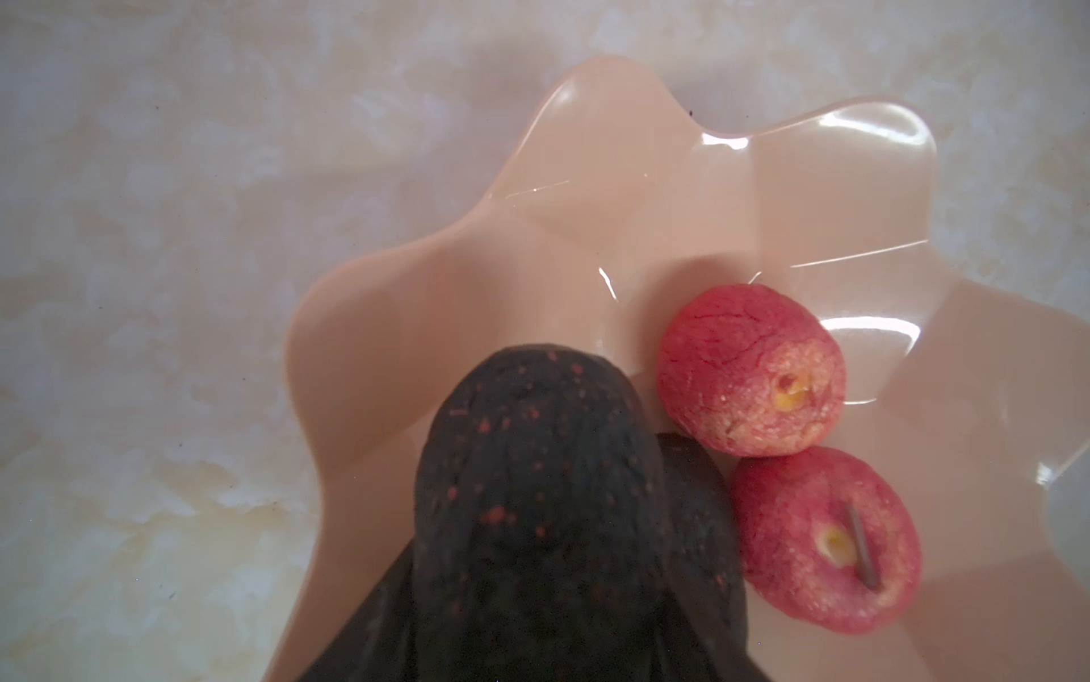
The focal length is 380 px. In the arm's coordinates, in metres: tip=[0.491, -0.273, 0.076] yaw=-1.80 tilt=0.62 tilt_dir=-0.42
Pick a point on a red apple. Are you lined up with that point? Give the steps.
Red apple: pixel (751, 373)
Where the gripper would land if lowered vertically: (508, 496)
Error right in the image ≈ 0.068 m
Error up in the image ≈ 0.044 m
Image right, in the arm's axes = (cos(yaw), sin(yaw)) = (cos(-1.80), sin(-1.80)) = (-0.227, -0.974)
Image up, in the arm's axes = (-sin(yaw), cos(yaw)) = (0.974, -0.227)
Move = error right × image right + error up × image up = 0.068 × (-0.227, -0.974) + 0.044 × (0.974, -0.227) = (0.027, -0.076) m
Target = tip + move = (0.491, -0.273) + (0.027, -0.076) = (0.518, -0.349) m
Length of the move = √(0.027² + (-0.076)²) = 0.081 m
Lined up (within 0.02 m)? 0.081 ≥ 0.02, so no
